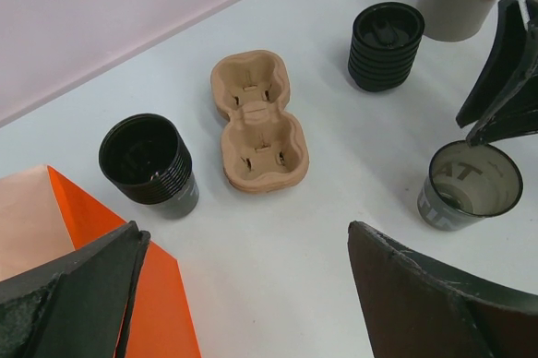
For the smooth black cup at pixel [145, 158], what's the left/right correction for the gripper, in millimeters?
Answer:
left 119 mm
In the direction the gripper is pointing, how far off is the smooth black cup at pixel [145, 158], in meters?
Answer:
approximately 0.224 m
